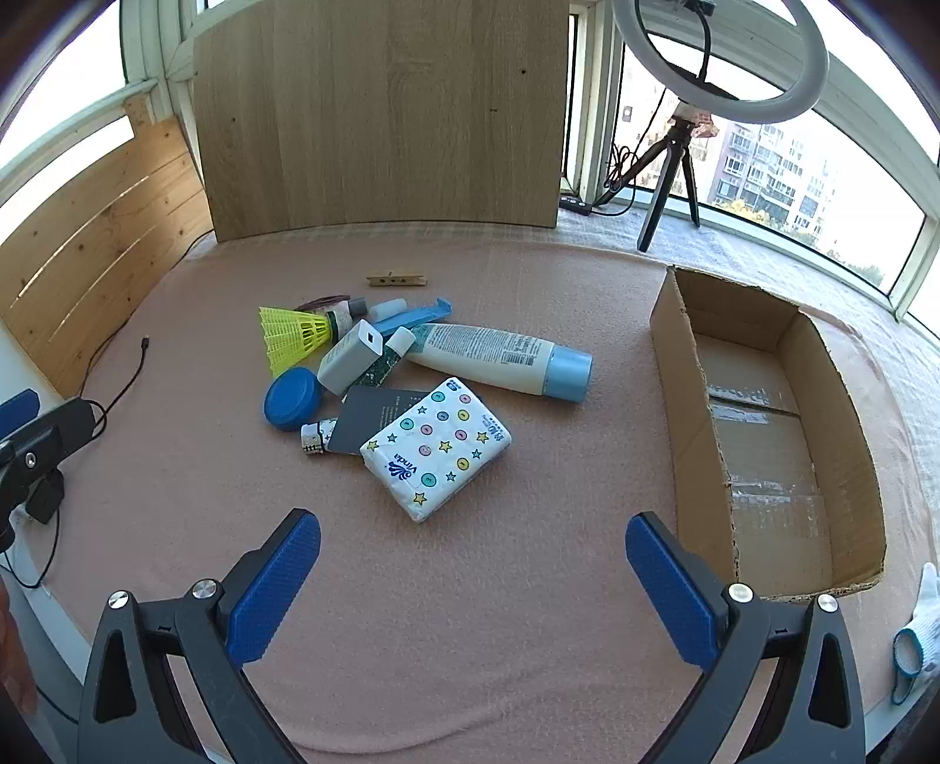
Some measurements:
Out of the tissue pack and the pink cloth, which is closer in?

pink cloth

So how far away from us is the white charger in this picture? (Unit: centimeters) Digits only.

22.8

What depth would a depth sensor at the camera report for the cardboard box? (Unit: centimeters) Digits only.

21.1

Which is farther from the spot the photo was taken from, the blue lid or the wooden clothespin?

wooden clothespin

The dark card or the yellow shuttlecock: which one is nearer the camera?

dark card

